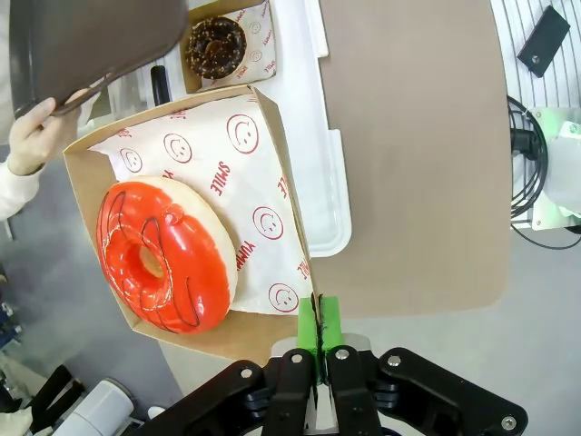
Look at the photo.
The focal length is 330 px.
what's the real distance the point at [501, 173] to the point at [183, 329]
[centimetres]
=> 44.6 centimetres
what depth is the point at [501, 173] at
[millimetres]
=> 399 millimetres
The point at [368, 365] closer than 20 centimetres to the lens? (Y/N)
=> Y
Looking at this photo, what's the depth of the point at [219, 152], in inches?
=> 6.1 inches
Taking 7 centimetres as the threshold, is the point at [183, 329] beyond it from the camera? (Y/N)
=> Y
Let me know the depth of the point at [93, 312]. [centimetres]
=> 210.2 centimetres
